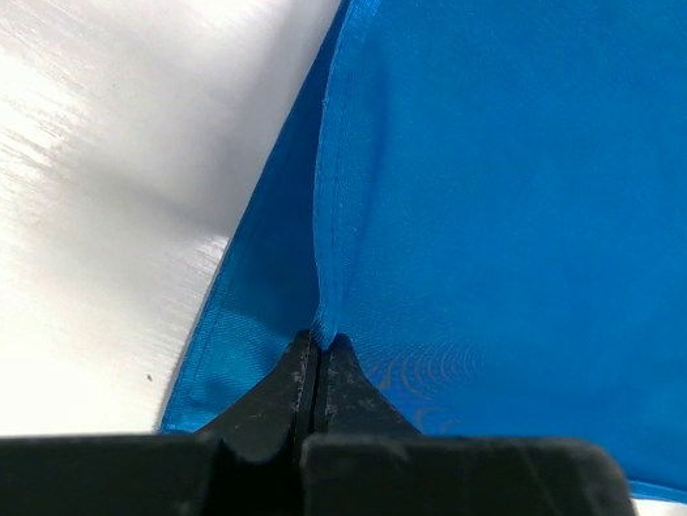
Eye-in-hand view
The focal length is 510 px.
**Question:** Please identify which of point (x=89, y=52) and point (x=568, y=234) is nearest the camera.
**Answer:** point (x=89, y=52)

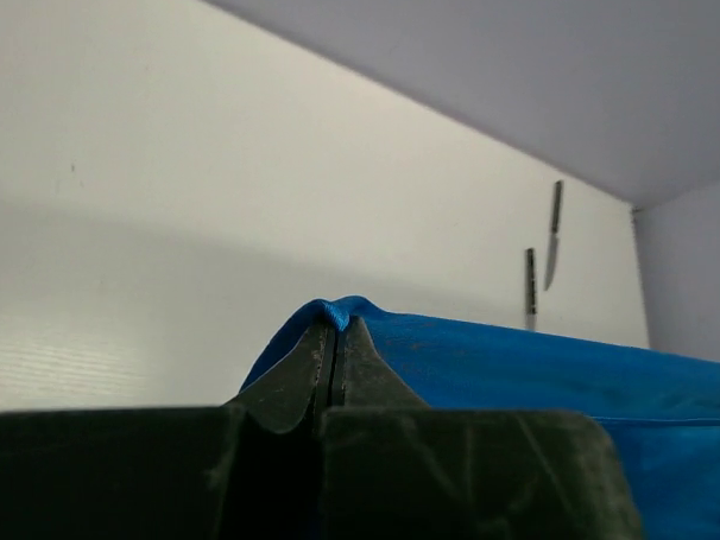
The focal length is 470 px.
**Question:** Please identify which of point (x=45, y=170) and point (x=335, y=268) is nearest the camera.
**Answer:** point (x=45, y=170)

